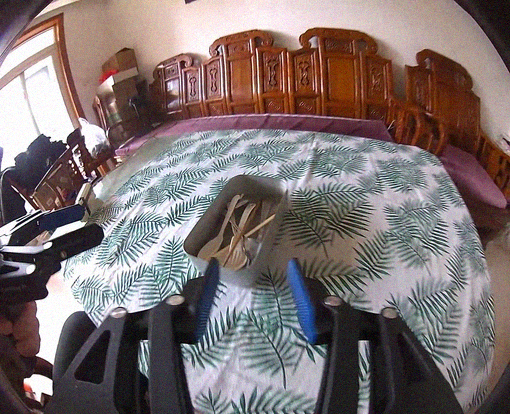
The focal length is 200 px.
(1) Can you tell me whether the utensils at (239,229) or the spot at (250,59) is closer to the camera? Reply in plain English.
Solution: Closer: the utensils at (239,229)
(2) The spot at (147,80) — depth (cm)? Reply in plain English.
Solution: 145.7 centimetres, roughly.
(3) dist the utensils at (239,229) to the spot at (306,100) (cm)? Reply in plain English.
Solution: Close to 116.1 centimetres.
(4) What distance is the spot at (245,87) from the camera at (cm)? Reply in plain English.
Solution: The depth is 120.9 centimetres.
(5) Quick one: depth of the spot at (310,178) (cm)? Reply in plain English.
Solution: 45.5 centimetres from the camera.
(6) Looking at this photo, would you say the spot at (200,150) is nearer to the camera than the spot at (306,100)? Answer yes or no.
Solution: yes
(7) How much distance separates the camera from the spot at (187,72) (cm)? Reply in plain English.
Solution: Its depth is about 129.0 centimetres.
